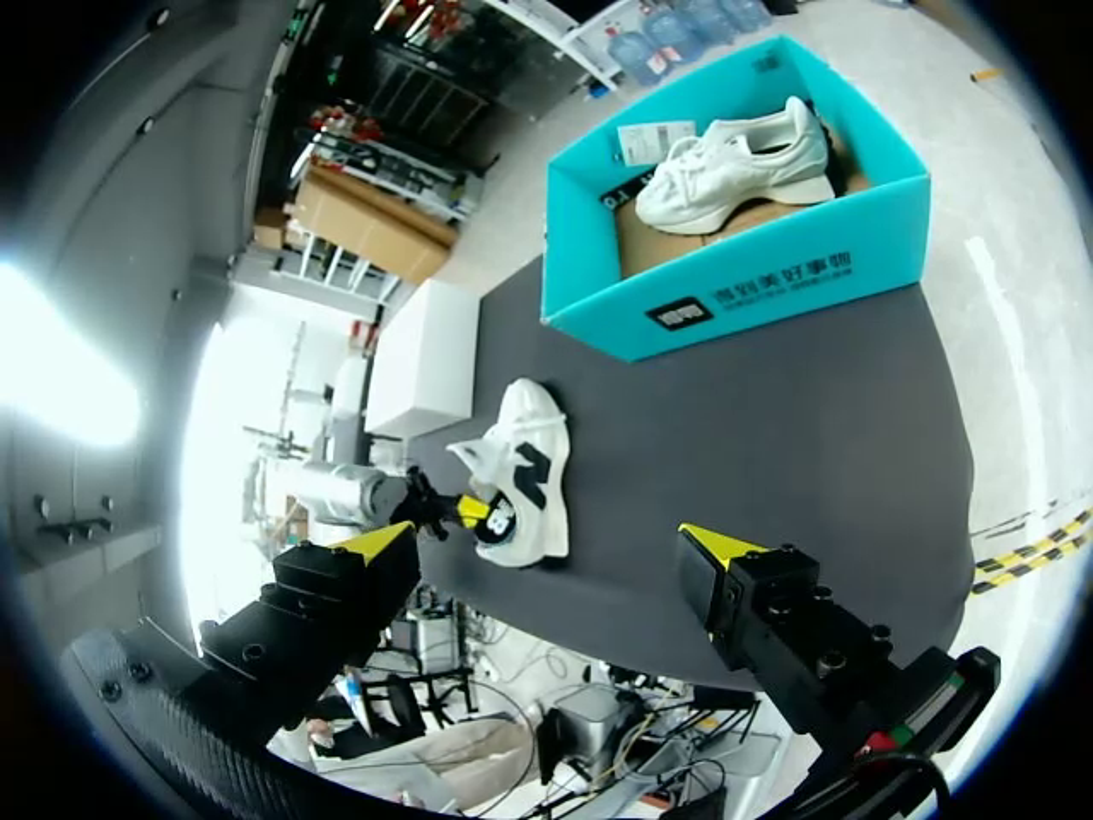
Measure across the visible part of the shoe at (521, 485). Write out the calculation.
Physical size ≈ 22.9 cm
Edge pixels: (500, 410), (542, 558)
Size in pixels = √((542 − 500)² + (558 − 410)²) = 154 px
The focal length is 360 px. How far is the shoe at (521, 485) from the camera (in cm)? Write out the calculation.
Distance = focal length × physical size / size in pixels = 360 × 22.9 / 154 = 53.5 cm
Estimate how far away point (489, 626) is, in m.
1.76
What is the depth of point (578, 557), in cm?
47.6
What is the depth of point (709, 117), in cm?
33.2
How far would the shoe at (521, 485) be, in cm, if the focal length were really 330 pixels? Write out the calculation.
Distance = focal length × physical size / size in pixels = 330 × 22.9 / 154 = 49.1 cm
